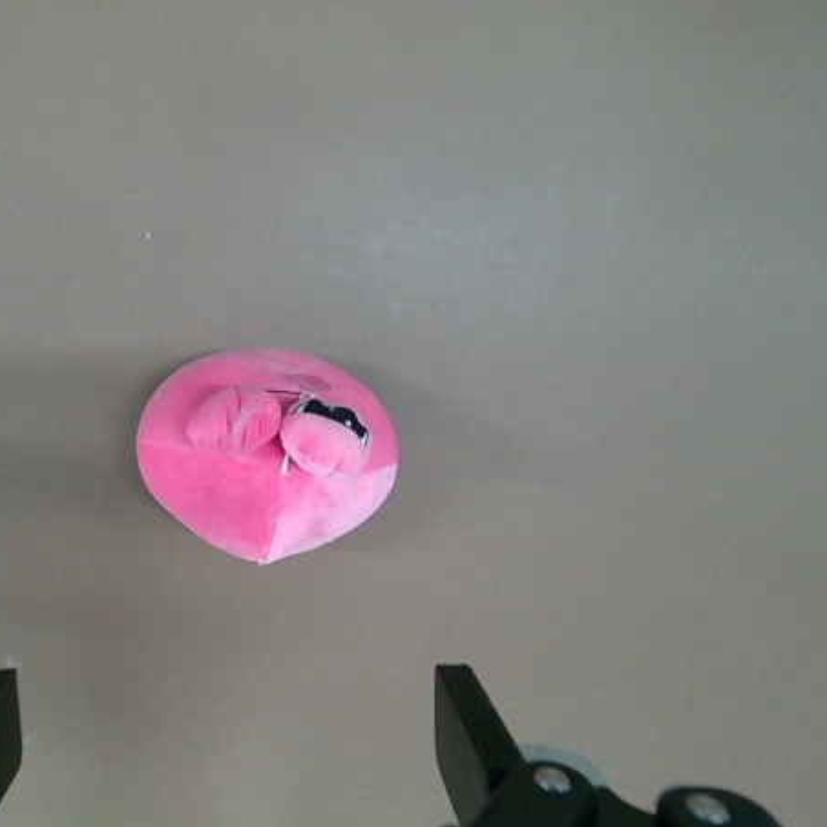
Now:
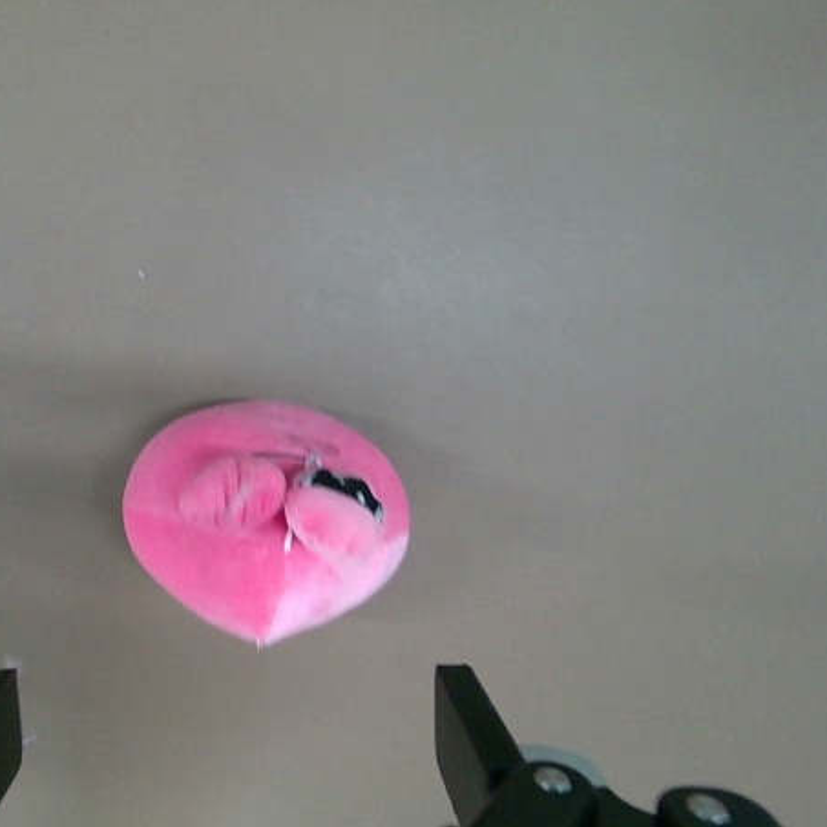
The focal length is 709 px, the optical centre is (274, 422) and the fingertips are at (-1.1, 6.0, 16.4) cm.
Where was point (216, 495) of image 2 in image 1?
[219, 420]
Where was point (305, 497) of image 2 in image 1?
[298, 421]
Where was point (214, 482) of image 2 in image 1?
[217, 408]
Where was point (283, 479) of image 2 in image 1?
[279, 407]
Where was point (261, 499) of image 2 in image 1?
[259, 422]
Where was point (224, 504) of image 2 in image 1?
[227, 428]
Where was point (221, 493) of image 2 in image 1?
[224, 418]
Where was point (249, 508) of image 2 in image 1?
[248, 430]
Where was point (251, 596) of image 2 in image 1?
[252, 517]
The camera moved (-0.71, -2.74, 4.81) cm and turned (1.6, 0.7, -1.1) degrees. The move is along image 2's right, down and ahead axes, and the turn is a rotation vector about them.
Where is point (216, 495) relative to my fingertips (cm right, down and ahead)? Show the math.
In image 1: (219, 420)
Lens distortion: small
Without the rotation = (219, 420) rotated by (-1.6, -0.7, 1.1) degrees = (210, 439)
Shift in y = 439 - 495 = -56 px
Pixels from centre = 439 - 422 = 17 px
Depth = (focal length * move down - pixels from centre * move ahead) / shift = (709 * (-2.74) - 17 * 4.81) / (-56) = (-1942.66 - 81.77) / (-56) = -2024.43 / (-56) = 36.2 cm
Right of the camera = (x - centre x) * depth / focal length = (216 - 274) * 36.2 / 709 = -3.0 cm
Down from the camera = (y - centre y) * depth / focal length = (495 - 422) * 36.2 / 709 = 3.7 cm
Offset = (right, down, depth) - fingertips = (-3.0, 3.7, 36.2) - (-1.1, 6.0, 16.4) = (-1.9, -2.3, 19.8) cm
If I closed now, would that point be between the fingertips? no
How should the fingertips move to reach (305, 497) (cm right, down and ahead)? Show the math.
In image 1: (298, 421)
Lens distortion: small
Without the rotation = (298, 421) rotated by (-1.6, -0.7, 1.1) degrees = (289, 441)
Shift in y = 441 - 497 = -56 px
Pixels from centre = 441 - 422 = 19 px
Depth = (focal length * move down - pixels from centre * move ahead) / shift = (709 * (-2.74) - 19 * 4.81) / (-56) = (-1942.66 - 91.39) / (-56) = -2034.05 / (-56) = 36.3 cm
Right of the camera = (x - centre x) * depth / focal length = (305 - 274) * 36.3 / 709 = 1.6 cm
Down from the camera = (y - centre y) * depth / focal length = (497 - 422) * 36.3 / 709 = 3.8 cm
Offset = (right, down, depth) - fingertips = (1.6, 3.8, 36.3) - (-1.1, 6.0, 16.4) = (2.7, -2.2, 19.9) cm
If I closed now, would that point be between the fingertips? no
